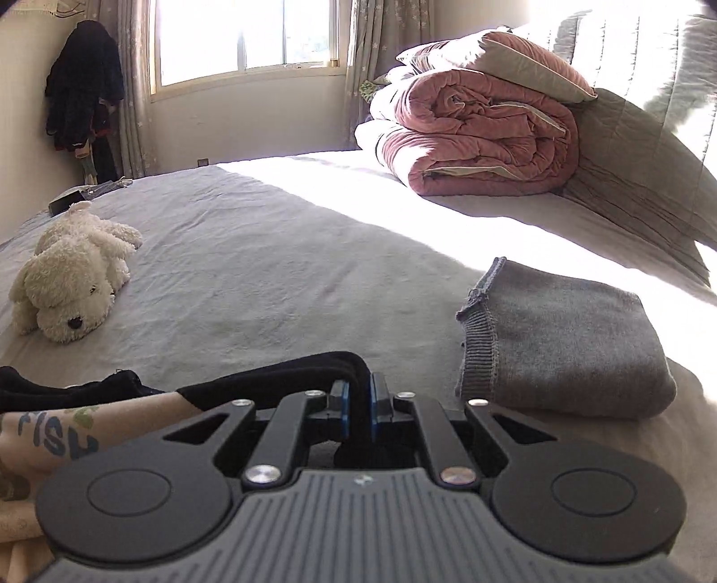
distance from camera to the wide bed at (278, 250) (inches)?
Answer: 18.2 in
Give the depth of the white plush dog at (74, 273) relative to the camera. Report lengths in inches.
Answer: 10.6 in
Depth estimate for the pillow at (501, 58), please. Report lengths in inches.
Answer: 22.0 in
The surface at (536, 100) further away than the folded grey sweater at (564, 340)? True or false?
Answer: True
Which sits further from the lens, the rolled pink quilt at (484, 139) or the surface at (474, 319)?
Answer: The rolled pink quilt at (484, 139)
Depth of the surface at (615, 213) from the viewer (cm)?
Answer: 58.5 cm
